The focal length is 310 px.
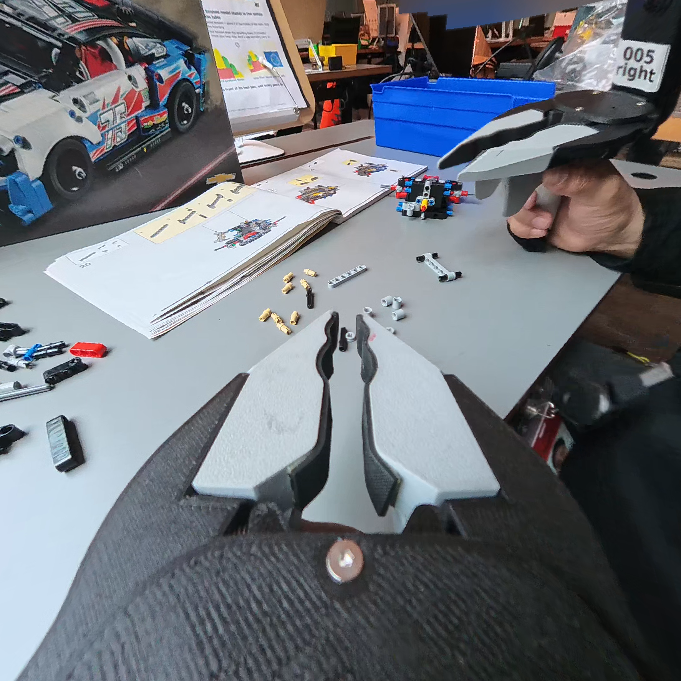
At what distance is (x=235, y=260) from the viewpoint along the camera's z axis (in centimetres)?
32.1

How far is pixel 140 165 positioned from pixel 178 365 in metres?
0.326

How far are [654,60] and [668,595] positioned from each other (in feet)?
1.107

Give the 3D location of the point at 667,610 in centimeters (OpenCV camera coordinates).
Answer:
(16.0, 13.2, 14.4)

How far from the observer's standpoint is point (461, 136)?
550 mm

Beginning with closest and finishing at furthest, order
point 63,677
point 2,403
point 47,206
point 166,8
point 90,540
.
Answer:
point 63,677 → point 90,540 → point 2,403 → point 166,8 → point 47,206

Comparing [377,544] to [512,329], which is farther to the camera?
[512,329]

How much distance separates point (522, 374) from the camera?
0.687 ft

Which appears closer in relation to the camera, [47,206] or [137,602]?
[137,602]

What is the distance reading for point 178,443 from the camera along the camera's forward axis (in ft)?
0.244

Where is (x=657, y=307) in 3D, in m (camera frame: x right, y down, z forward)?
(1.331, -0.137, 1.261)

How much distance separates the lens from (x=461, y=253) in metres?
0.331

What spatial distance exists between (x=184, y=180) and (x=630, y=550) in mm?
575

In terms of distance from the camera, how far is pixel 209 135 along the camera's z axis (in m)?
0.426

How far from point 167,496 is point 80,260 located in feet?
1.263

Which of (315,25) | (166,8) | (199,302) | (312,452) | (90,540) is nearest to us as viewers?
(312,452)

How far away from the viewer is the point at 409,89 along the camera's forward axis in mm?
561

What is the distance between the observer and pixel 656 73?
0.219 m

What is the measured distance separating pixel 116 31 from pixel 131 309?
0.305 m

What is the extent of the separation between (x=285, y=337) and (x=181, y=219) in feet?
0.877

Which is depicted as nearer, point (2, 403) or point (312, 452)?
point (312, 452)

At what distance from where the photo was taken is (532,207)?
29.2 centimetres

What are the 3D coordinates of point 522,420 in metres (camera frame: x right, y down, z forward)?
(0.122, 0.054, 0.202)
